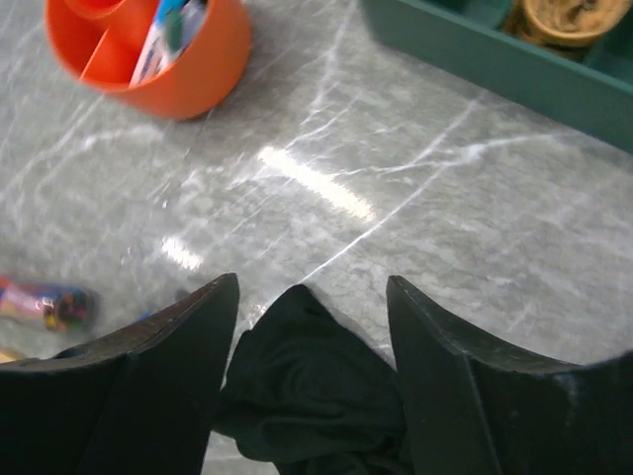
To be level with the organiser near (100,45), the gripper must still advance 219 mm.
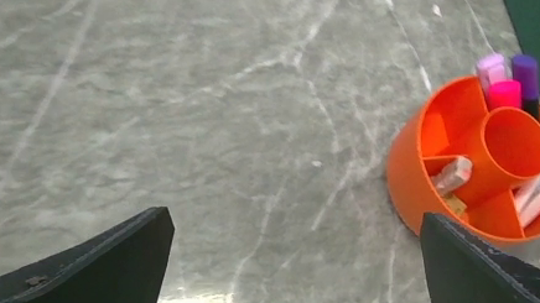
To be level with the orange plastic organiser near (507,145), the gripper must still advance 200 mm.
